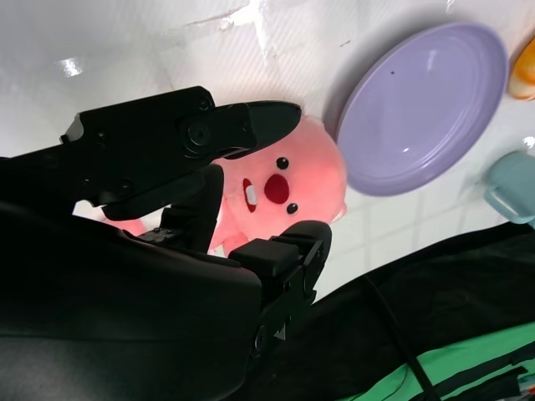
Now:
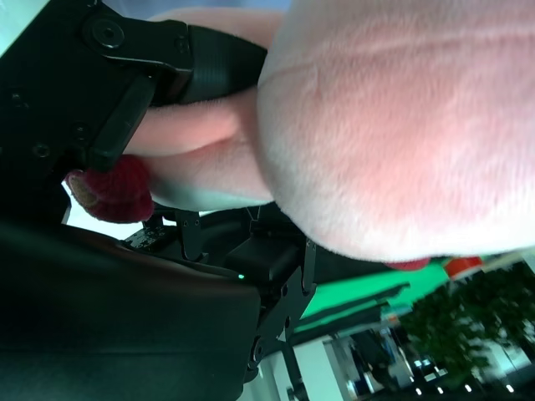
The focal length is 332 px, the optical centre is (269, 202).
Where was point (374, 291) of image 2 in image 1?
[508, 349]
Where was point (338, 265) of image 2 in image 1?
[469, 319]
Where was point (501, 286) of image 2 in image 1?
out of view
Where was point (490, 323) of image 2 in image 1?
out of view
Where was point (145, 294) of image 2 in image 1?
on the gripper
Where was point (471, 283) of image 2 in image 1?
out of view
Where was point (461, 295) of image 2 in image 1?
out of view
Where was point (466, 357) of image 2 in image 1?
out of view
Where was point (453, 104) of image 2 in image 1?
out of view
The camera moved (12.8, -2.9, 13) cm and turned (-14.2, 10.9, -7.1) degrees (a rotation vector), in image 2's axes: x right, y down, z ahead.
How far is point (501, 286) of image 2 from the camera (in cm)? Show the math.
In image 1: out of view, so can't triangulate
Estimated depth ~ 346.9 cm
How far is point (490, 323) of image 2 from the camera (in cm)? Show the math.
In image 1: out of view, so can't triangulate
Estimated depth ~ 351.3 cm
